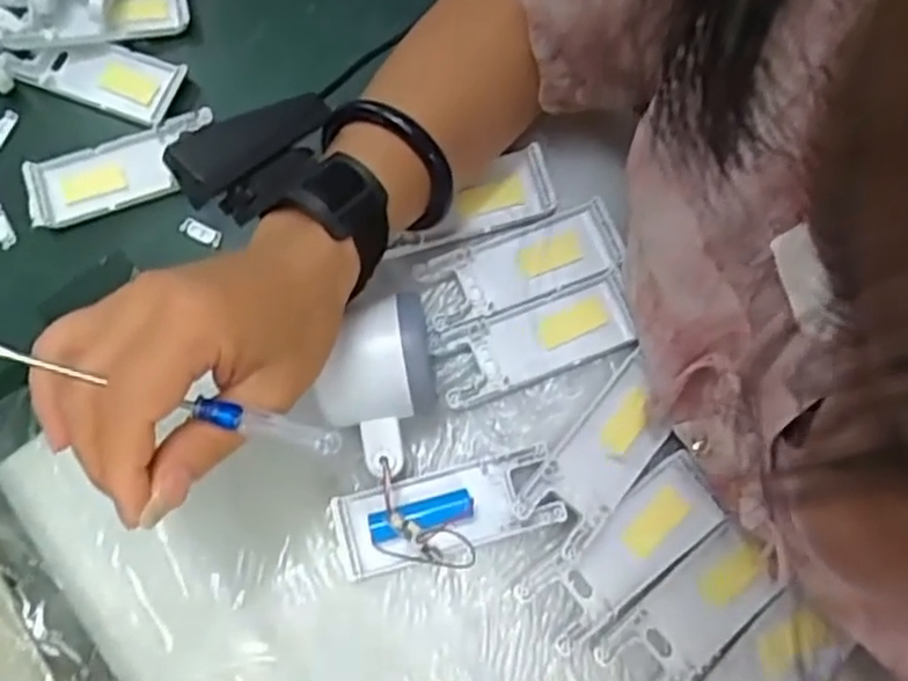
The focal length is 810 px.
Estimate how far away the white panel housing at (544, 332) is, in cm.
41.4
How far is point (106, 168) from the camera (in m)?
0.449
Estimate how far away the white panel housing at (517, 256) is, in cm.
42.4
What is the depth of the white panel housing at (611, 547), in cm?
38.2
